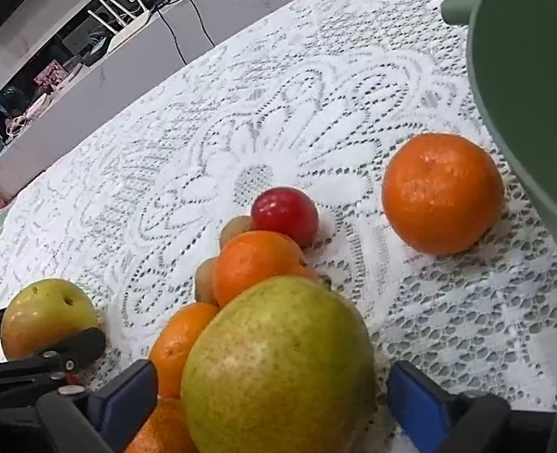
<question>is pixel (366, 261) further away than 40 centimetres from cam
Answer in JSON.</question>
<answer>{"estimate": false}</answer>
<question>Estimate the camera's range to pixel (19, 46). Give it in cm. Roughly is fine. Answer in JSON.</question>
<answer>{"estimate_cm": 171}</answer>
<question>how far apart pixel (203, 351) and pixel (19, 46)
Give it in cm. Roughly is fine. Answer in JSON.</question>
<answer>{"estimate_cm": 208}</answer>
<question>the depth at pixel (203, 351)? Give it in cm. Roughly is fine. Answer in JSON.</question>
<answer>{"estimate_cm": 14}</answer>
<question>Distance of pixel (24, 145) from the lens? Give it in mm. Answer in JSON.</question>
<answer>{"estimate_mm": 1778}</answer>
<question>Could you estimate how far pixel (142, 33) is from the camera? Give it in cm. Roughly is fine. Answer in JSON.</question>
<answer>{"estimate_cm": 148}</answer>
